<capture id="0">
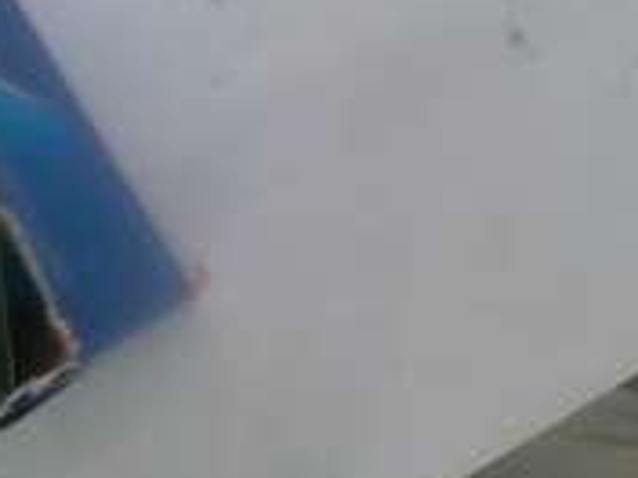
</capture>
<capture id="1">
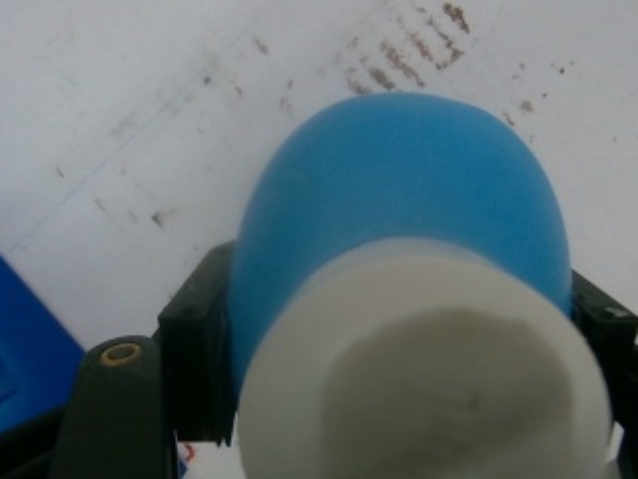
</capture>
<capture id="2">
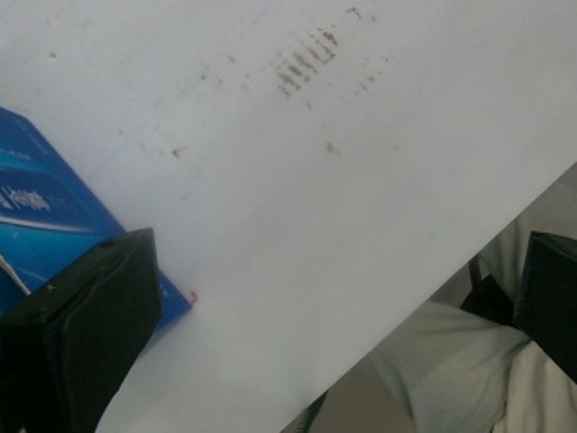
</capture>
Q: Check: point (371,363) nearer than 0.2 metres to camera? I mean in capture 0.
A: No
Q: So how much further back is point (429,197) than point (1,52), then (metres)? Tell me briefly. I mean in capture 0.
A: Along the optical axis, point (429,197) is offset behind point (1,52) by 0.082 metres.
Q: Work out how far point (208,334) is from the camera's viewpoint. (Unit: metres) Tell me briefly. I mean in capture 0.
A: Looking through the camera, point (208,334) is about 0.378 metres away.
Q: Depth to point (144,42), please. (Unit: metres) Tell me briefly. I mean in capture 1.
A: Point (144,42) is at a depth of 0.218 metres.
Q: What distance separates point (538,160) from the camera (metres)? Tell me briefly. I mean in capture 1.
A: Point (538,160) has a depth from the camera of 0.210 metres.
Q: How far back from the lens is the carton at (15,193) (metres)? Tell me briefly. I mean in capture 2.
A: The distance between the lens and the carton at (15,193) is 0.260 metres.
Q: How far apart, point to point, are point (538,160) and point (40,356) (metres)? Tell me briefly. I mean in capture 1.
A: A straight line from point (538,160) to point (40,356) would be 0.268 metres long.
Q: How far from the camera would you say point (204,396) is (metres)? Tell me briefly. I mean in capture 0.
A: Relative to the camera, point (204,396) sits at a depth of 0.379 metres.
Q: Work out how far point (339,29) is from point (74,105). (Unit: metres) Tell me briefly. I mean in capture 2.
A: A straight line from point (339,29) to point (74,105) would be 0.262 metres long.
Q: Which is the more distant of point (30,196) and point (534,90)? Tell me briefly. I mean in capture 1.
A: Of point (30,196) and point (534,90), the more remote from the camera is point (30,196).
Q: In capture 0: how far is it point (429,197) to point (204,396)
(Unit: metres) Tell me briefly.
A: Point (429,197) and point (204,396) are 0.143 metres apart.
